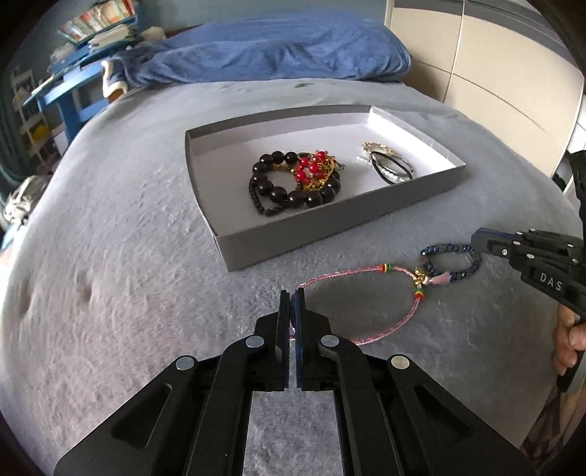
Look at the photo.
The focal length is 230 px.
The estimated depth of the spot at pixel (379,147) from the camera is 10.3 inches.
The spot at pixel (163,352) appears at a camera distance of 4.2 inches.
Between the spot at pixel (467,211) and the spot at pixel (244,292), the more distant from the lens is the spot at pixel (467,211).
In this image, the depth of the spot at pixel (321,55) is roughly 28.6 inches.
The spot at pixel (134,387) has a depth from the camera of 3.5 inches.
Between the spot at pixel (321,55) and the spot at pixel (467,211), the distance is 36.9 inches.
